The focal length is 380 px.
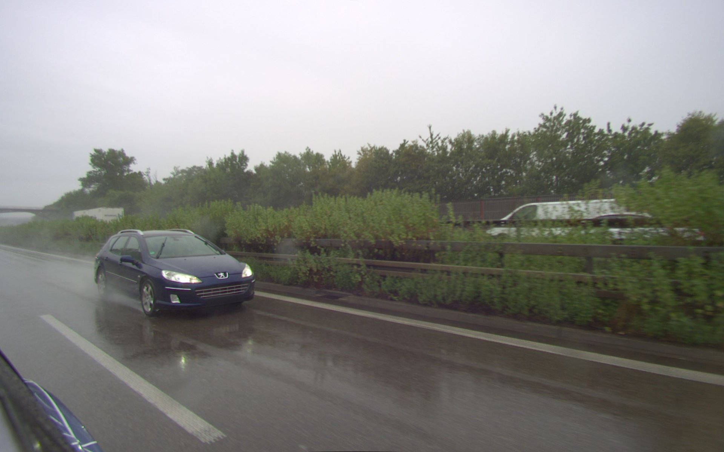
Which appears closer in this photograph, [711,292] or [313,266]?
[711,292]

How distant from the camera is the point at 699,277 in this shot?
450 cm

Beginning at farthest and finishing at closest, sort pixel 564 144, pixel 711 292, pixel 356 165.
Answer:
pixel 356 165
pixel 564 144
pixel 711 292

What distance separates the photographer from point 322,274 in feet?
32.7

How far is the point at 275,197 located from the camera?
152 feet

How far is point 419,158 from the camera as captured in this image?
33.7 meters

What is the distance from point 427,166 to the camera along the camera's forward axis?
31.7 m

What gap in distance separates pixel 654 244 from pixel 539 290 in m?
2.04

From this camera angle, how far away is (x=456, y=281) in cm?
644

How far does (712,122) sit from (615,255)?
79.7ft

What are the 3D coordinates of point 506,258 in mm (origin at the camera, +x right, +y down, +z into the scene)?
(2575, 573, 6470)

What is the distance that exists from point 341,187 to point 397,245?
34167mm

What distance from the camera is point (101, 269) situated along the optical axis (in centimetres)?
798

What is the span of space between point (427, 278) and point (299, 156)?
45166 mm

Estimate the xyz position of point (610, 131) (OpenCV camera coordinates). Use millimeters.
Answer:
(18037, -6433, 26695)

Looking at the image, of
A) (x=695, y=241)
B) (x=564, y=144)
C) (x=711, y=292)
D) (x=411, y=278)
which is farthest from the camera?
(x=564, y=144)

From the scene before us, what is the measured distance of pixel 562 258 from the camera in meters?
6.29

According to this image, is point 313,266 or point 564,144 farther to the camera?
point 564,144

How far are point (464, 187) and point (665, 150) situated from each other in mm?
12514

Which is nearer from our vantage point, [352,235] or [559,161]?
[352,235]

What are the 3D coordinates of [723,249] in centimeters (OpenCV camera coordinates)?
(437, 29, 448)

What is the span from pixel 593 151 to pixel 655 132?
359 cm

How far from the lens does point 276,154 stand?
49.4 meters
